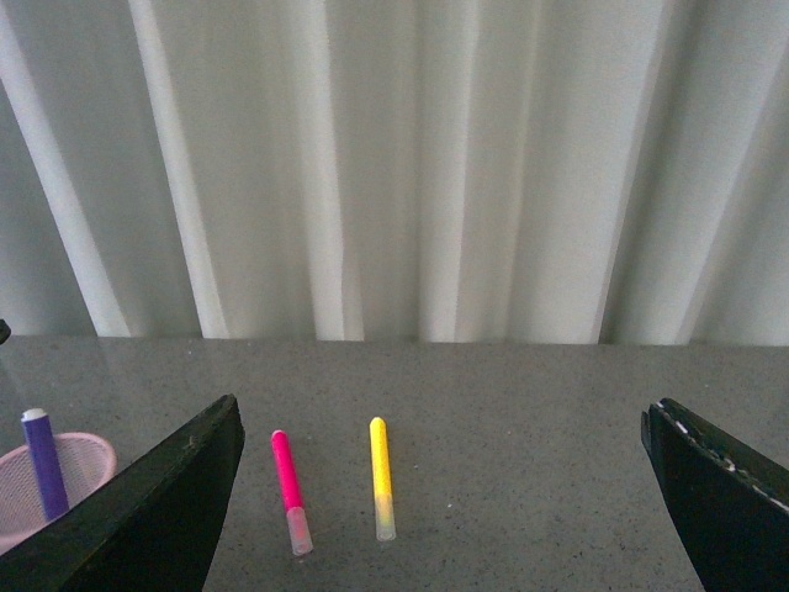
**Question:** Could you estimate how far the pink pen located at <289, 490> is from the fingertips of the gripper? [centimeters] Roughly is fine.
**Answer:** The fingertips are 36 cm from the pink pen located at <289, 490>.

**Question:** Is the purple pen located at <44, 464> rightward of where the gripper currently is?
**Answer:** no

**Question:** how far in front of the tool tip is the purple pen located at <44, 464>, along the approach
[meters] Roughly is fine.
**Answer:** About 0.16 m along the axis.

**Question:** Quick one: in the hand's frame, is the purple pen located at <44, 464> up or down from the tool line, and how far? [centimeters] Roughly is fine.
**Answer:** The gripper's vertical error to the purple pen located at <44, 464>, expressed in its own frame, is 19 cm down.

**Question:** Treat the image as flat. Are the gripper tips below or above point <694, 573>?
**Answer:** The gripper tips appear above point <694, 573> in the image.

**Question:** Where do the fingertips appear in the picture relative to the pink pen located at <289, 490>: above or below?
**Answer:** The fingertips appear above the pink pen located at <289, 490> in the picture.

